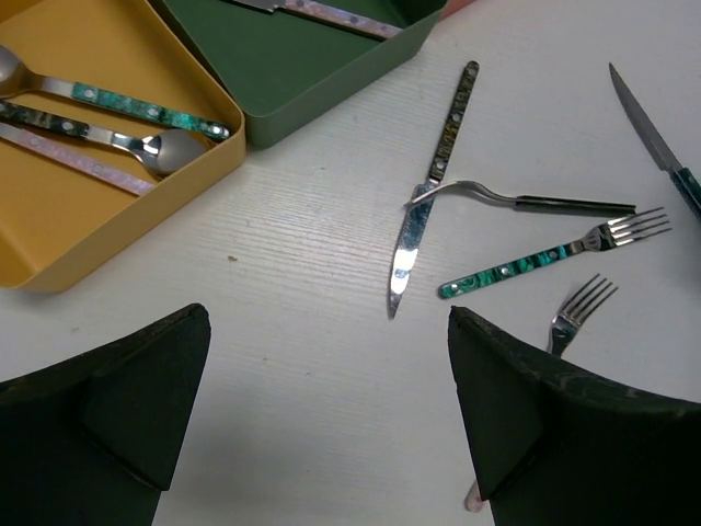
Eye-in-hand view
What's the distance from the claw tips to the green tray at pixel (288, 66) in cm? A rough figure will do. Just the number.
27
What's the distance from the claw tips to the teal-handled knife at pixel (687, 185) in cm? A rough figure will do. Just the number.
42
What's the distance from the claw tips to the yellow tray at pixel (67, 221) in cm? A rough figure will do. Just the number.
26
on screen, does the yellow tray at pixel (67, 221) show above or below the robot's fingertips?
above
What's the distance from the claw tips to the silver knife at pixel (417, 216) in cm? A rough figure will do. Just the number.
22
